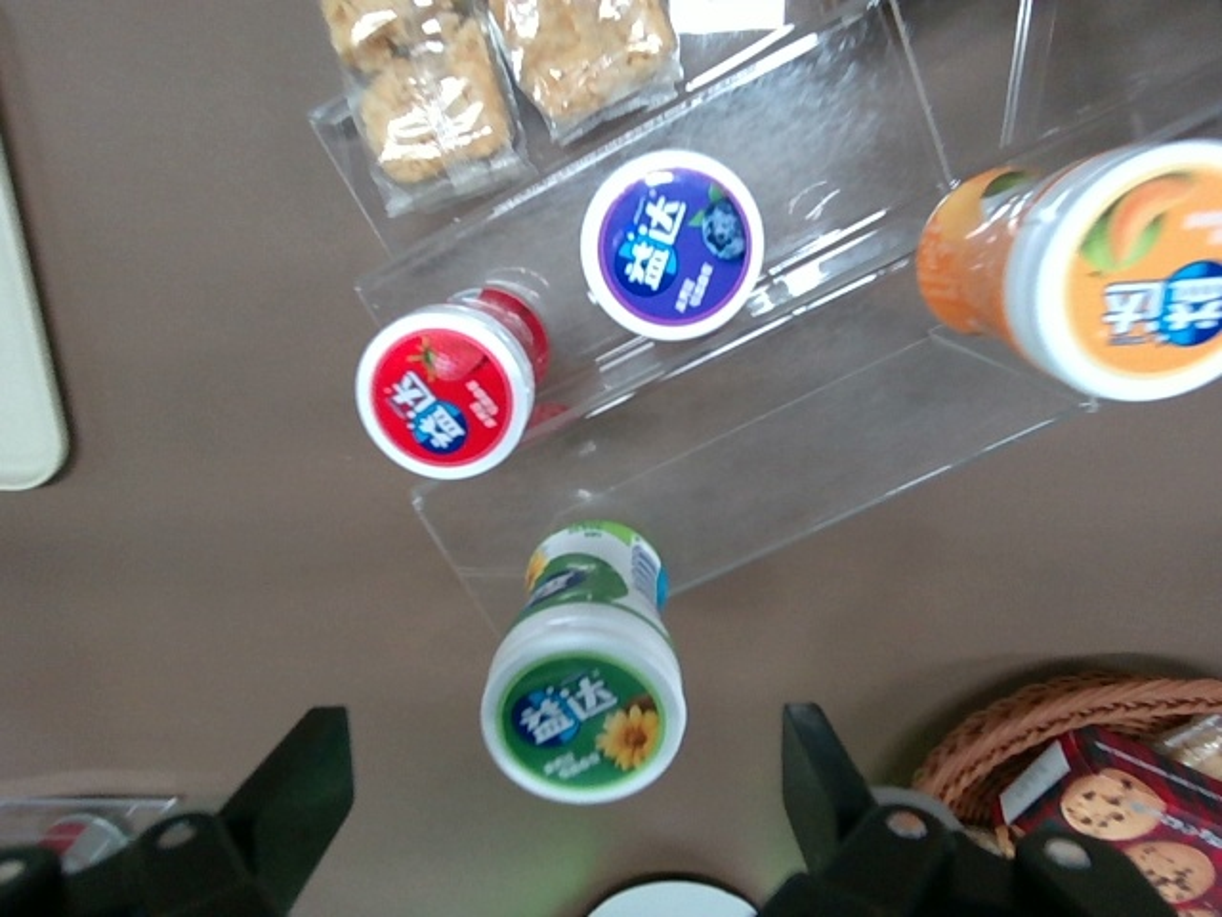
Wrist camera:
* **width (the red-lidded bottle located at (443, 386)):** 5 cm.
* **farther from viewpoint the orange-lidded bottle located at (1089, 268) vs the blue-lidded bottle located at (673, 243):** The blue-lidded bottle.
